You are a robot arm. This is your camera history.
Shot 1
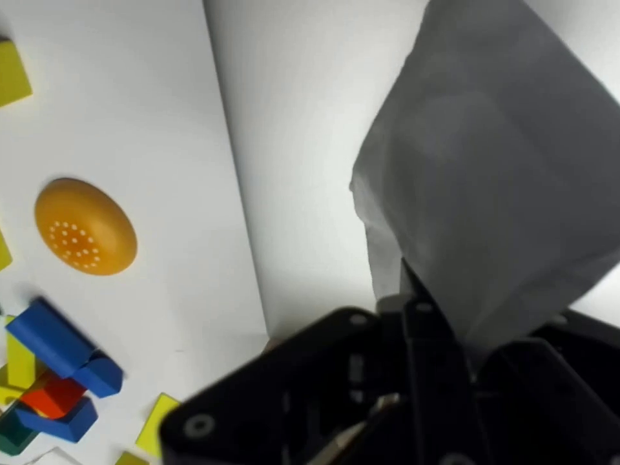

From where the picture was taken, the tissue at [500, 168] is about 11.3 cm away.
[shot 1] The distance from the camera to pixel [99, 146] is 28.6 cm.
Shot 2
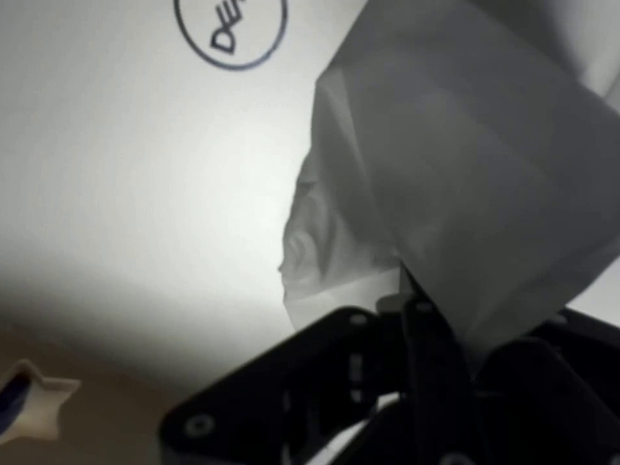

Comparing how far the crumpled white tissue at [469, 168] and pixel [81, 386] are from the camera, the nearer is the crumpled white tissue at [469, 168].
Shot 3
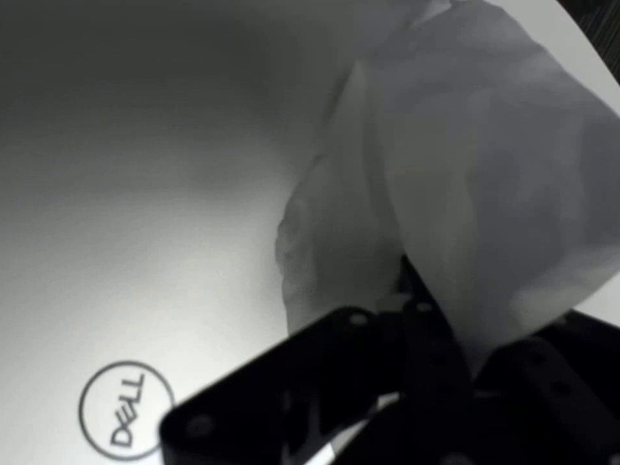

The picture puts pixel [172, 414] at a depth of 9.0 cm.
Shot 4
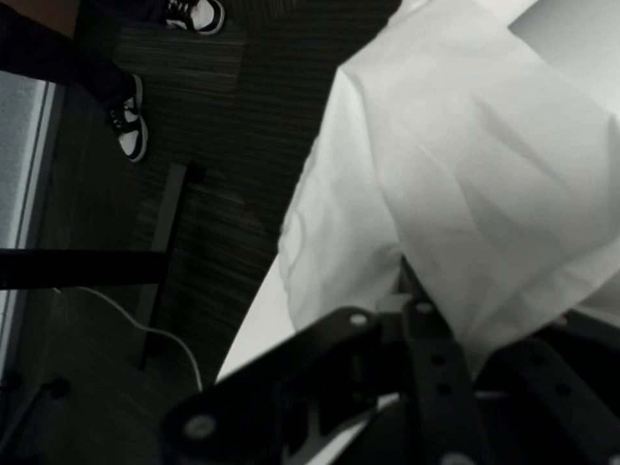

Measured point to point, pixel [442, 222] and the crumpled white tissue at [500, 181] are 1.8 cm apart.
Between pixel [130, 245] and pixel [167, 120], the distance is 38.2 cm.
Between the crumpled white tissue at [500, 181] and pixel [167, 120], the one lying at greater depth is pixel [167, 120].
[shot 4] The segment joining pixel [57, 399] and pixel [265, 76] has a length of 127.6 cm.
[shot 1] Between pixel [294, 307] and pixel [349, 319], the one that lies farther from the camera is pixel [294, 307].
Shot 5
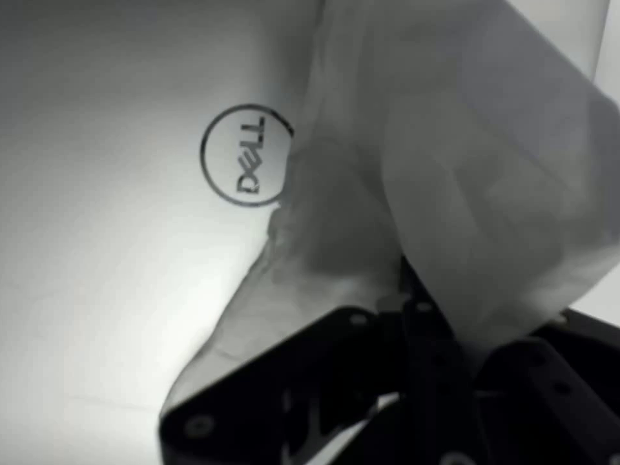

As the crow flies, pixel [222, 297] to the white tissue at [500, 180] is 11.6 cm.
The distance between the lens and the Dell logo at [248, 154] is 17.8 cm.
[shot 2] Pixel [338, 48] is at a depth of 15.2 cm.
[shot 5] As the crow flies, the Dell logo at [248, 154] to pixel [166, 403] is 10.7 cm.
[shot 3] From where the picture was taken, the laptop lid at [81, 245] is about 19.1 cm away.
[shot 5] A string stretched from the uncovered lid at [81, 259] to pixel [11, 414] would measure 7.7 cm.
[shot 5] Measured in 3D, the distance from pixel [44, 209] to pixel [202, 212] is 6.2 cm.
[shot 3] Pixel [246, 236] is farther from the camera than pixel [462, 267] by 7.1 cm.
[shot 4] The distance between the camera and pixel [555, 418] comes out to 7.8 cm.
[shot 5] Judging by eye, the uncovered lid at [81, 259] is 19.2 cm from the camera.
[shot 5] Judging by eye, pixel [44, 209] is 19.0 cm from the camera.
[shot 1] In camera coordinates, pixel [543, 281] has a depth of 10.3 cm.
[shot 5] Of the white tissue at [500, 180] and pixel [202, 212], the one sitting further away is pixel [202, 212].
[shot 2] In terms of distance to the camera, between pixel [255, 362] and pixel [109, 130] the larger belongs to pixel [109, 130].
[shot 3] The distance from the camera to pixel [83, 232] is 19.1 cm.
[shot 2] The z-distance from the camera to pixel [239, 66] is 16.3 cm.
